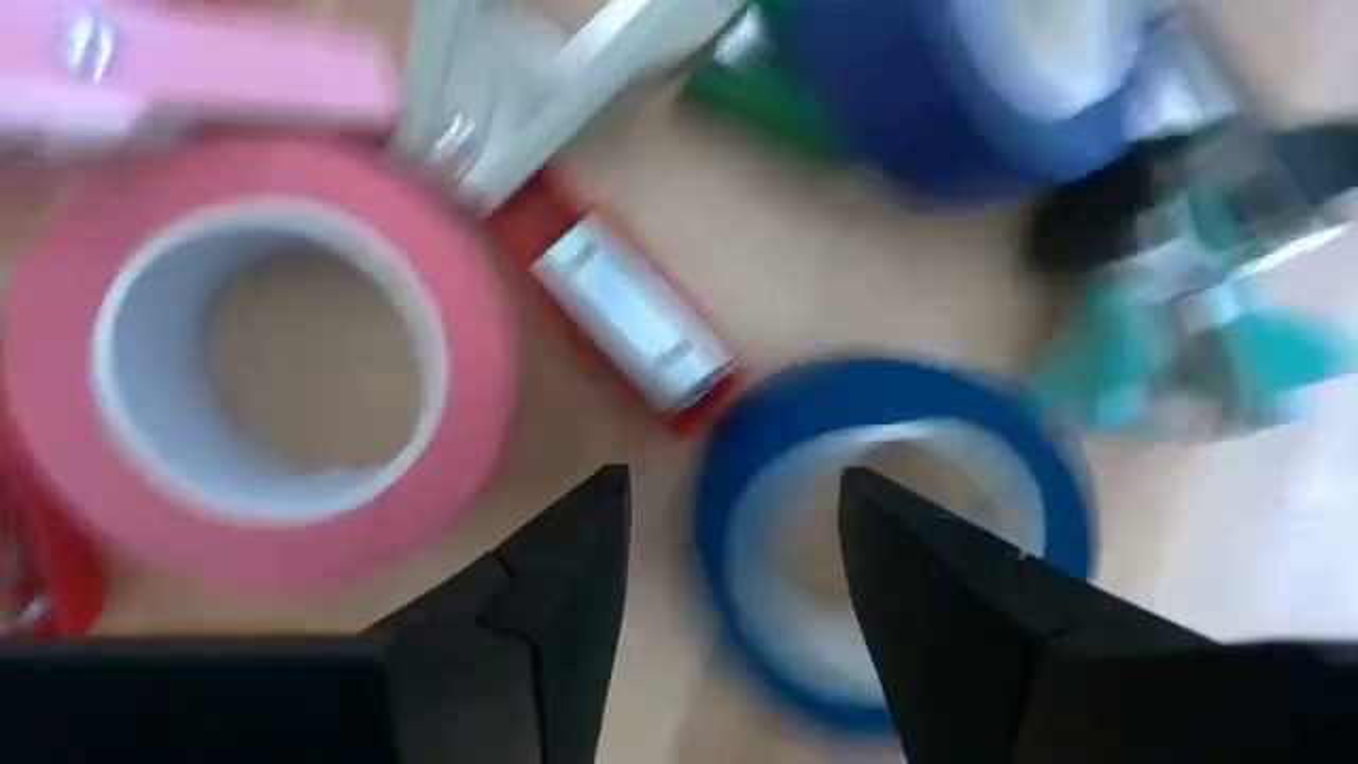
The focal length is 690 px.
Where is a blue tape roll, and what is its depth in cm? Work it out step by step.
Location: (936, 73)
Opposite edges: (828, 101), (1127, 101)
Size in pixels = 1127 - 828 = 299 px
Actual size ~ 4.4 cm
Distance from the camera = focal length * actual size / size in pixels = 690 * 4.4 / 299 = 10.2 cm
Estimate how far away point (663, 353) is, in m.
0.106
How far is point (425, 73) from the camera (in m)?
0.095
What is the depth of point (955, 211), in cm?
13.2
